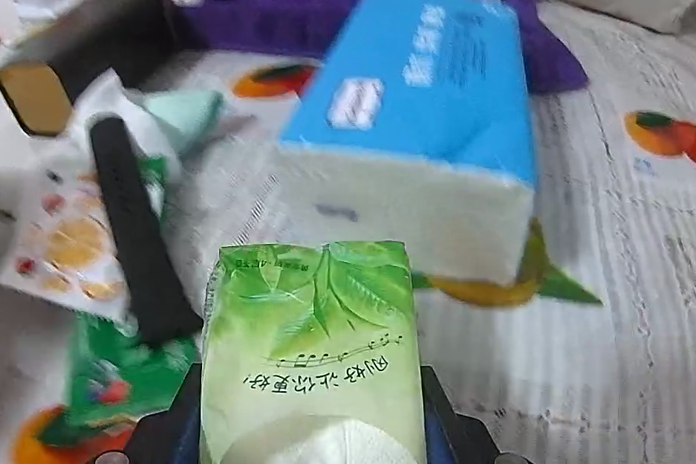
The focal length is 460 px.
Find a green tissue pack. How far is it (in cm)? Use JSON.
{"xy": [313, 386], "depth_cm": 9.7}
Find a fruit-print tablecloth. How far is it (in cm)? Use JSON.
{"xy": [674, 274], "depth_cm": 15.7}
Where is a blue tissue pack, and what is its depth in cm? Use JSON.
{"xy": [421, 111], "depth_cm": 14.5}
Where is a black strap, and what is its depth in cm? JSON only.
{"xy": [139, 237], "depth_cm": 17.7}
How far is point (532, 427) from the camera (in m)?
0.131
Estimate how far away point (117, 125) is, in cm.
21.5
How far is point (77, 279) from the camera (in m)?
0.169
